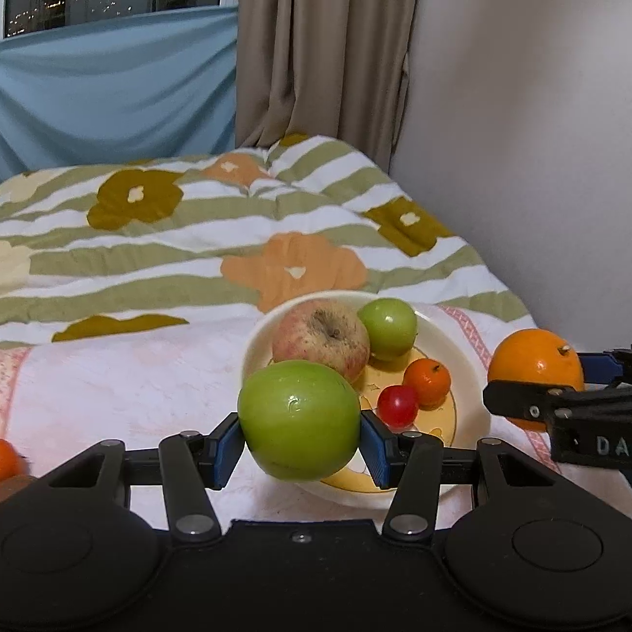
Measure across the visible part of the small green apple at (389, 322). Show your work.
Real span: about 5.2 cm
Opposite edges: (381, 298), (401, 357)
Span in the image = sqrt((401 - 381)^2 + (357 - 298)^2) = 62 px
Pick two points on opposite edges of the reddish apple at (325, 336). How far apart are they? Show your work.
Real span: about 6.9 cm
Opposite edges: (277, 322), (370, 349)
Span in the image = sqrt((370 - 277)^2 + (349 - 322)^2) = 97 px
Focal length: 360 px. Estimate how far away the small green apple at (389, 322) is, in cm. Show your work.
Depth = focal length * real span / span in the image = 360 * 5.2 / 62 = 30.2 cm
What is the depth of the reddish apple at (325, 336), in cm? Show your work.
Depth = focal length * real span / span in the image = 360 * 6.9 / 97 = 25.6 cm
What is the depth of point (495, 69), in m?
0.72
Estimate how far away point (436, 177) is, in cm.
112.5
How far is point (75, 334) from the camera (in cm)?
54.3
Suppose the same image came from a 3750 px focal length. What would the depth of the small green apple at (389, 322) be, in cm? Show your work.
Depth = focal length * real span / span in the image = 3750 * 5.2 / 62 = 314.5 cm
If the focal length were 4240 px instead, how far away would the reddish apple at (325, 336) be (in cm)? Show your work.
Depth = focal length * real span / span in the image = 4240 * 6.9 / 97 = 301.6 cm
